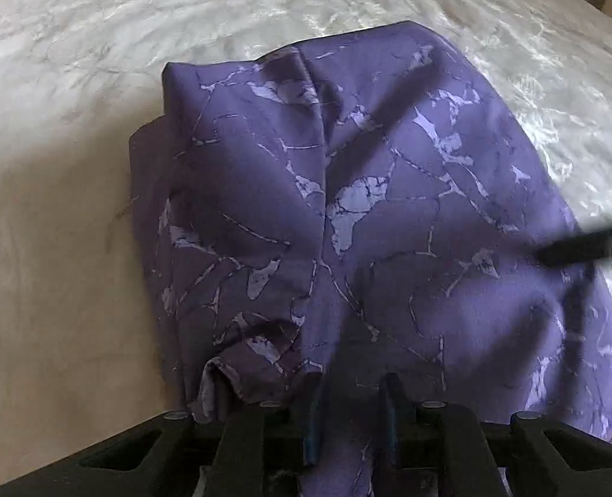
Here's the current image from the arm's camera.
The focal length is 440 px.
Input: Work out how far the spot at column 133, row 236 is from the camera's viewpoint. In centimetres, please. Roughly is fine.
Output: About 18 centimetres from the camera.
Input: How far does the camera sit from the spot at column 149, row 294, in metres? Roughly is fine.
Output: Looks like 0.16 metres.
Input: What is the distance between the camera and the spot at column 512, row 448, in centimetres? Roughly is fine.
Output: The depth is 8 centimetres.
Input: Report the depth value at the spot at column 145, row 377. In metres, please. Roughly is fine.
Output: Estimated at 0.14 metres.
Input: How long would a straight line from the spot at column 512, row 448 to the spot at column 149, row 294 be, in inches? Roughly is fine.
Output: 5 inches
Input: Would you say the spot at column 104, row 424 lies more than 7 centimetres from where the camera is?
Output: yes
